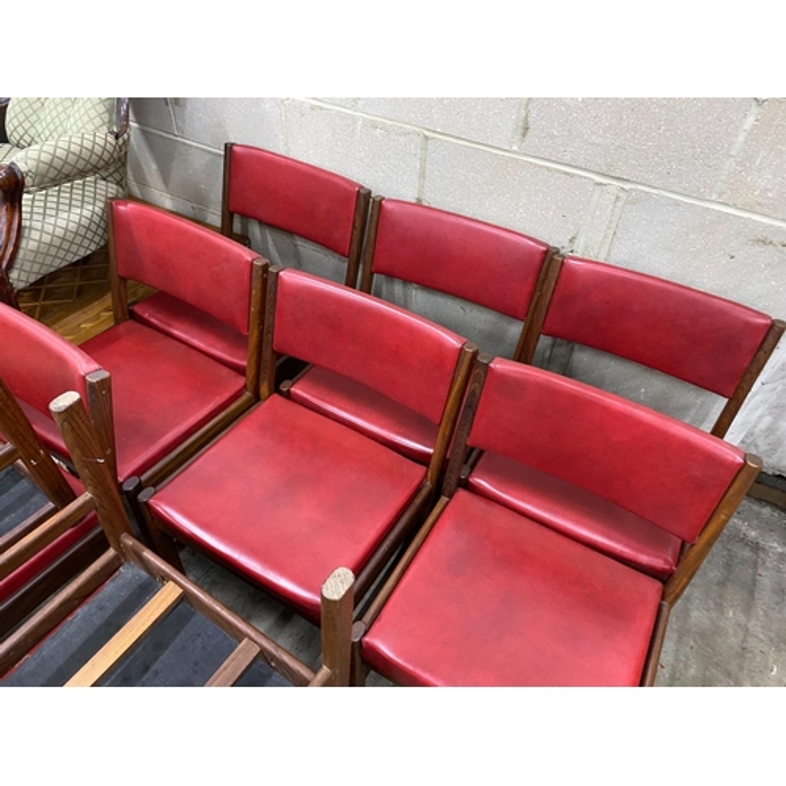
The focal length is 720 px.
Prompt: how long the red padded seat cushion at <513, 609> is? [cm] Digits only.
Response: 43.0

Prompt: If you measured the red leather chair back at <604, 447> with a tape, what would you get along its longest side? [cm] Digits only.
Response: 41.2

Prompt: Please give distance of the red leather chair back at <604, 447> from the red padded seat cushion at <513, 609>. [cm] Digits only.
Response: 29.8

